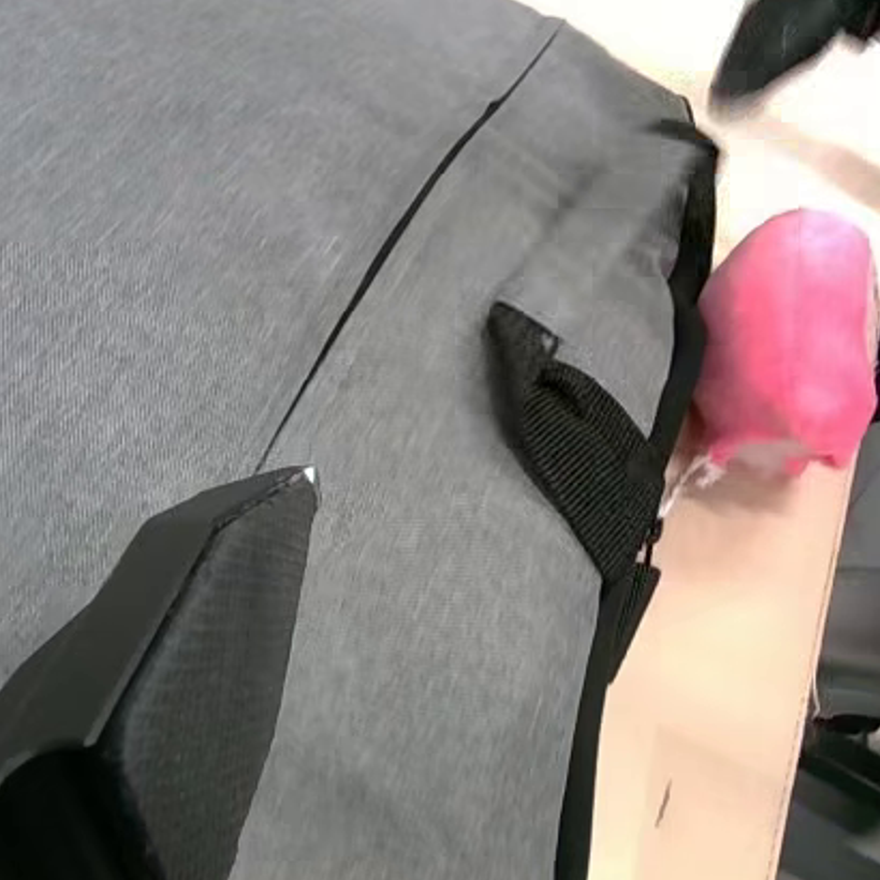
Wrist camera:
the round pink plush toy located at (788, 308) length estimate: 0.089 m
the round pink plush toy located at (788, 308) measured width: 0.054 m
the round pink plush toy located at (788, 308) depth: 0.269 m
